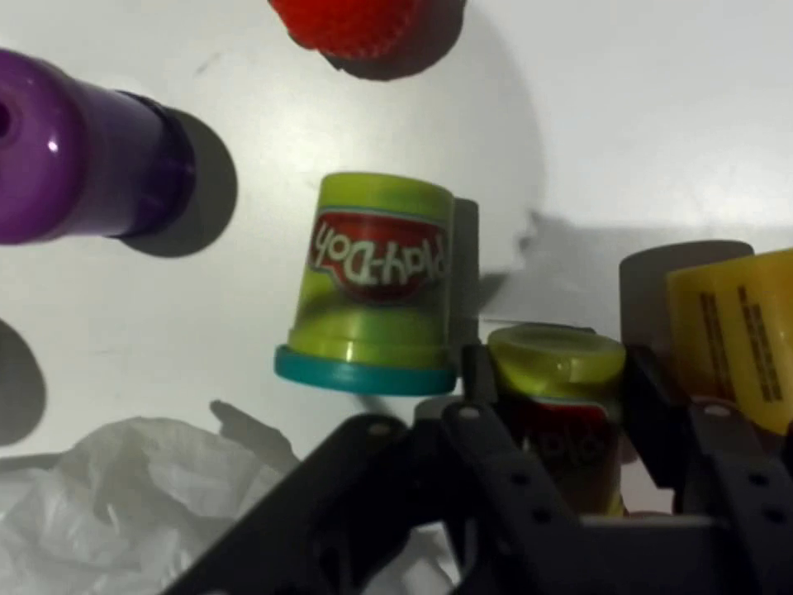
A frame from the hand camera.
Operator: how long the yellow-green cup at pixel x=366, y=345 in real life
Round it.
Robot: It's about 6 cm long.
